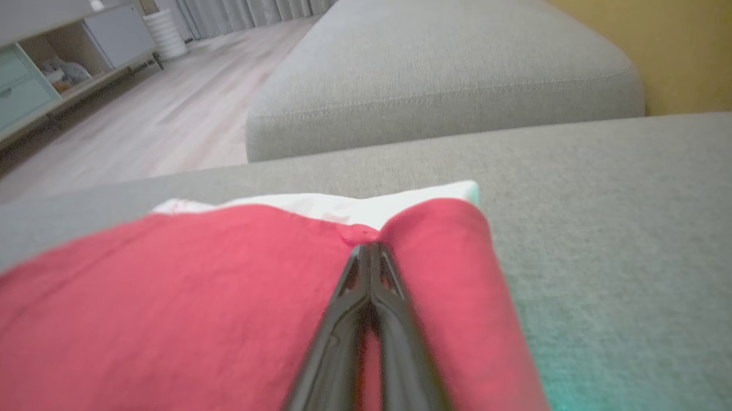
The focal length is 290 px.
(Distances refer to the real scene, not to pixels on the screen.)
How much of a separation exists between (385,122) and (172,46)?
3070 mm

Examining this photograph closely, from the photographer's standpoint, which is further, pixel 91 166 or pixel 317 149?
pixel 91 166

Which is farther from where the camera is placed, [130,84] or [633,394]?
[130,84]

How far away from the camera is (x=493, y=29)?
44.3 centimetres

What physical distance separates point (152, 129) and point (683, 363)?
1.812 m

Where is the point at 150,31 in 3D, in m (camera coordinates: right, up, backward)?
(-1.786, 1.443, -2.453)

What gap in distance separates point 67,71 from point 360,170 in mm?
2675

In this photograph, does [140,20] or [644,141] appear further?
[140,20]

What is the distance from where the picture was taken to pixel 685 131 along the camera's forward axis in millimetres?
176

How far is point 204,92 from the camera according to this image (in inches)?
66.88

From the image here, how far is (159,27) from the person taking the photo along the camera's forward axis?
8.091ft

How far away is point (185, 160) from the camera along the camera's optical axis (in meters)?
1.109

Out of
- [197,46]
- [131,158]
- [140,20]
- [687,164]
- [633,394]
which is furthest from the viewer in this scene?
[197,46]

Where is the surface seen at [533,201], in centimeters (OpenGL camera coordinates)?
(8.2, 0.2, -14.2)

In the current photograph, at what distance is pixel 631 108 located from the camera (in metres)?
0.358

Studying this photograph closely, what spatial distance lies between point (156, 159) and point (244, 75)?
88.8cm

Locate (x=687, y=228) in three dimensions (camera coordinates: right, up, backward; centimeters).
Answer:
(13.6, -0.9, -11.5)

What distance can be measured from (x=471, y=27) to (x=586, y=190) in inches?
16.19

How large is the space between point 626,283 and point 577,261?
0.055 ft

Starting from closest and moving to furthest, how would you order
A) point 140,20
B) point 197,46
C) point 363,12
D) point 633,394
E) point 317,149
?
point 633,394, point 317,149, point 363,12, point 140,20, point 197,46

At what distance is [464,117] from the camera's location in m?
0.368

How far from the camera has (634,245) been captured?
0.369 ft

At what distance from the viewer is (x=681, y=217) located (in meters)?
0.121
